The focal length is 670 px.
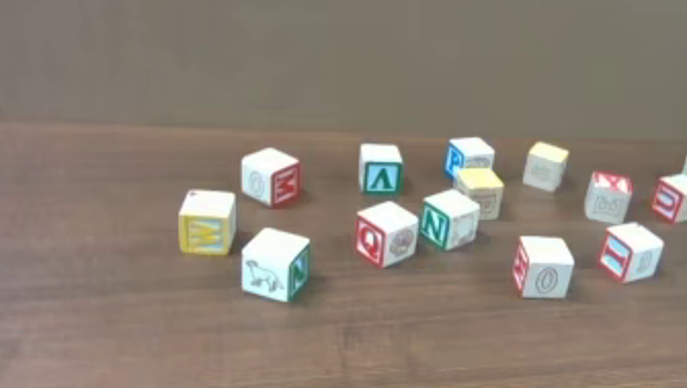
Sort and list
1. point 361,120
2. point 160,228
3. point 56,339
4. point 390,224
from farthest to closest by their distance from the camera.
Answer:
point 361,120 > point 160,228 > point 390,224 > point 56,339

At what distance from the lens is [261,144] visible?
59.7cm

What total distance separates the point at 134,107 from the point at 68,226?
17.3cm

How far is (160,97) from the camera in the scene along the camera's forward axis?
0.61 metres

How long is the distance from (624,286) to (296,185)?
0.818ft

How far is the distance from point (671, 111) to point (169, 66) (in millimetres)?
499

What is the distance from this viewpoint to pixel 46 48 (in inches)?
22.83

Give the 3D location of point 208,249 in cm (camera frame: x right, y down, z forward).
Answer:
(-8.3, 3.6, 44.2)

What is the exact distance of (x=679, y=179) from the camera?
0.53m

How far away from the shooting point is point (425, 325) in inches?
15.36

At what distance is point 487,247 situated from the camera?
0.47 m

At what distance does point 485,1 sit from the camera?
593 mm

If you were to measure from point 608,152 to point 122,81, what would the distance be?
45.4 centimetres

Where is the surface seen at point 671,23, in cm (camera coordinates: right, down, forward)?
(32.5, -17.1, 62.2)

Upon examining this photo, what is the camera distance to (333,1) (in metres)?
0.58

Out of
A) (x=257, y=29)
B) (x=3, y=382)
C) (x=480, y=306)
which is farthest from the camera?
(x=257, y=29)

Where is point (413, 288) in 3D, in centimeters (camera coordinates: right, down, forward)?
(4.5, 6.0, 42.3)

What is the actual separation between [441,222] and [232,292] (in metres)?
0.15

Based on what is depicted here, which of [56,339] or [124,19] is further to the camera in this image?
[124,19]

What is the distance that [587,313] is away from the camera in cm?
40.7

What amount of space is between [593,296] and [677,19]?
13.90 inches

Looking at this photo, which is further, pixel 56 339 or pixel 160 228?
pixel 160 228

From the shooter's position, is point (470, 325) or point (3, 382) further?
point (470, 325)
